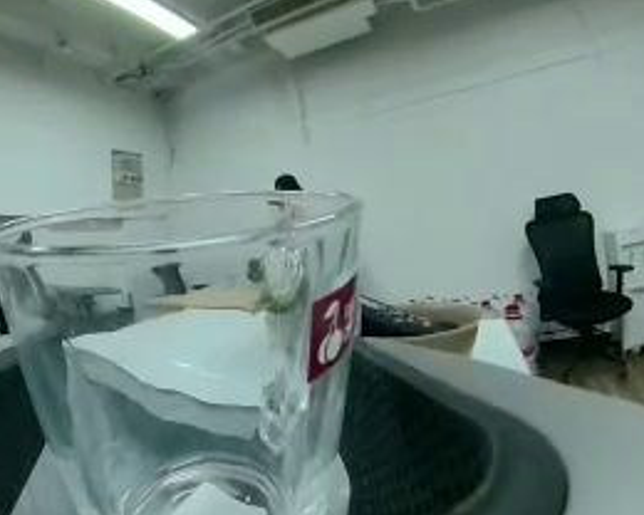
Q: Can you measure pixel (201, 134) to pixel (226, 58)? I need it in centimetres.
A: about 94 centimetres
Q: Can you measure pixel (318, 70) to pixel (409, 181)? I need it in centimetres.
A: about 137 centimetres
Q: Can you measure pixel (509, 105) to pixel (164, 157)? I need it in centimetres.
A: about 364 centimetres
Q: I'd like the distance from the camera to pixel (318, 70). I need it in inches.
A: about 133 inches
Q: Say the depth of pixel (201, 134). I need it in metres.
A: about 3.96 metres
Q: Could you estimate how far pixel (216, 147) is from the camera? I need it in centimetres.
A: about 390 centimetres
